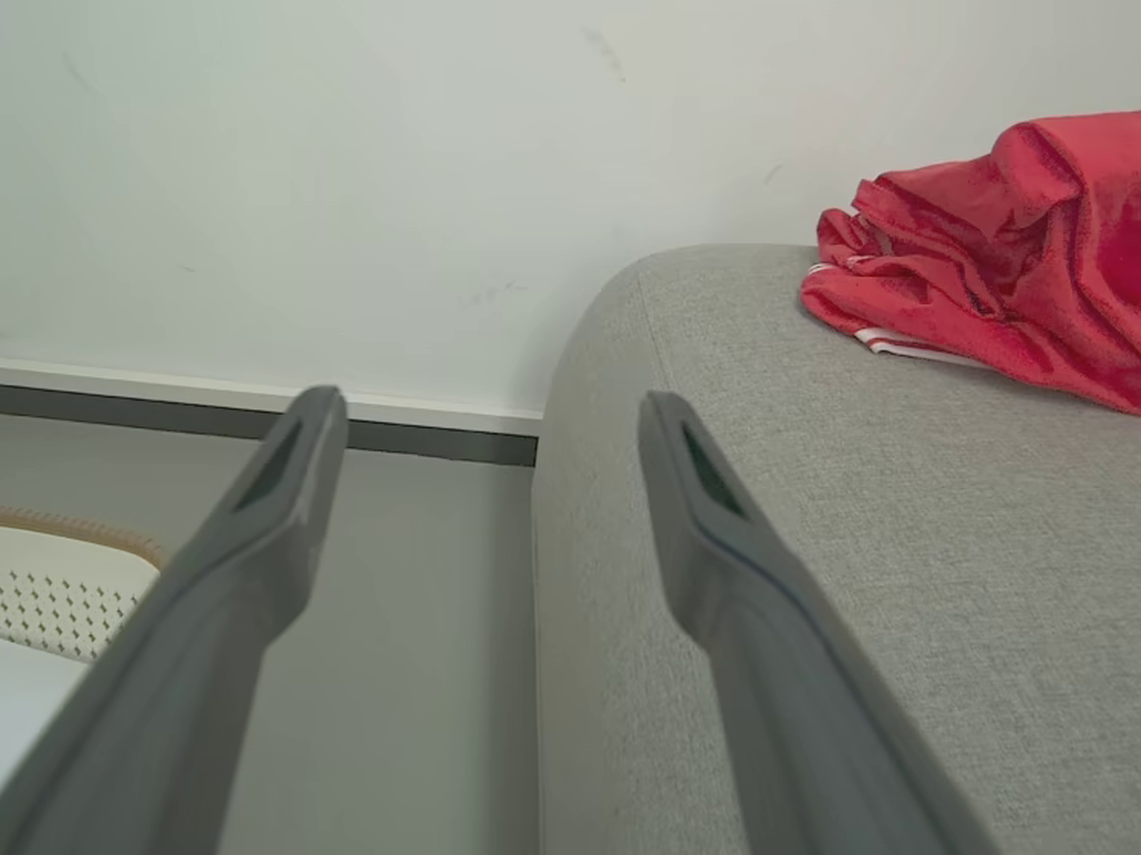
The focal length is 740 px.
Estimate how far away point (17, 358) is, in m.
0.752
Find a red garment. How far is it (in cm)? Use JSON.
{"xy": [1023, 260], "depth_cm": 34.1}
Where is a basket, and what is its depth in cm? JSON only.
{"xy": [37, 577], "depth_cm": 50.6}
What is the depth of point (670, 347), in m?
0.417
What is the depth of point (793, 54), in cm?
58.1
